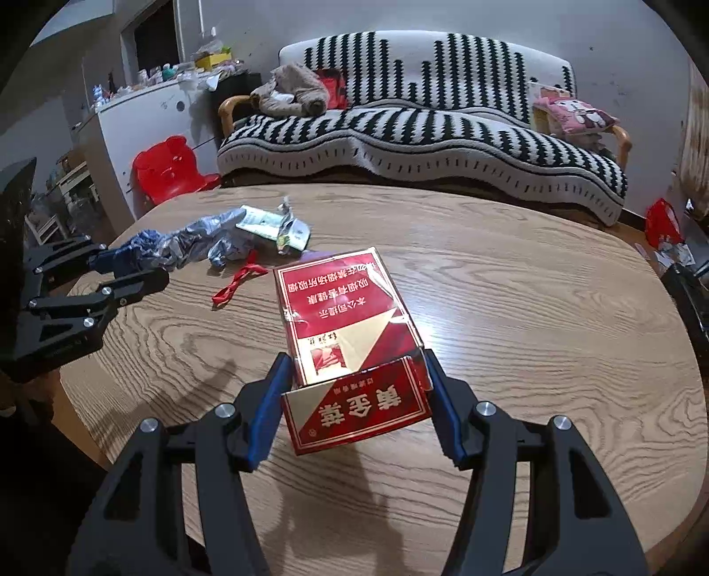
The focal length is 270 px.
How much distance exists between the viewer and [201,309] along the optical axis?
28.7 centimetres

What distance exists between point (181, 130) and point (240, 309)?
4.923ft

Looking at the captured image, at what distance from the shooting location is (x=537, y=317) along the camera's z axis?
0.240 metres

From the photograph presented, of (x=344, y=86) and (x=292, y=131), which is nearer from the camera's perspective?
(x=292, y=131)

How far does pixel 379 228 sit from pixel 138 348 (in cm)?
35.8

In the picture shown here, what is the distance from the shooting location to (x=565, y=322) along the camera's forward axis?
231 millimetres

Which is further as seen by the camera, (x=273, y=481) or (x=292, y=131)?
(x=292, y=131)

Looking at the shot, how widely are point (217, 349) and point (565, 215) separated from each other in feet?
3.380

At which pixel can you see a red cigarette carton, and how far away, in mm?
(346, 337), 114 mm

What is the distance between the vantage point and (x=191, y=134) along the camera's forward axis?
1.185m

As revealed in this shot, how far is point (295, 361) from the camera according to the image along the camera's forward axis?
0.109m

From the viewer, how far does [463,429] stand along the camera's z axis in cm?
6.9

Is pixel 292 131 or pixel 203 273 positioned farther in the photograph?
pixel 292 131

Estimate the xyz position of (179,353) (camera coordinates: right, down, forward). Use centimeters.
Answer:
(-18.8, 6.7, 24.1)

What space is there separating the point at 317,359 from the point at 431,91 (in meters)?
1.365

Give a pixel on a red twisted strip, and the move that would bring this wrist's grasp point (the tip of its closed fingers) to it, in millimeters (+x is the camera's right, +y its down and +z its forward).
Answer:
(237, 282), offset (-142, -47, 174)

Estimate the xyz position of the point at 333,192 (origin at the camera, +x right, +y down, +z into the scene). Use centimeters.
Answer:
(-4.0, -17.5, 46.2)

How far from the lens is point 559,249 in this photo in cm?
31.8

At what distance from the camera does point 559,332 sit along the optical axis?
8.82 inches
